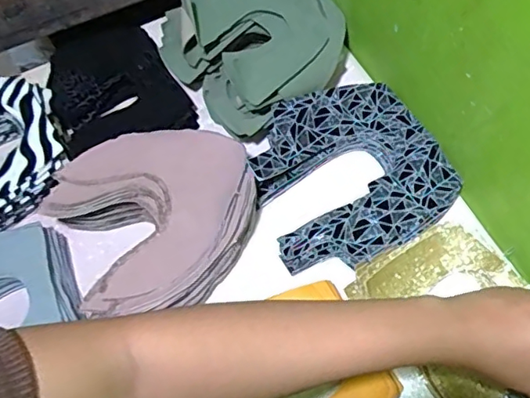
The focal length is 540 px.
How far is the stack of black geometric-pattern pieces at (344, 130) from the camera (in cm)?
55.7
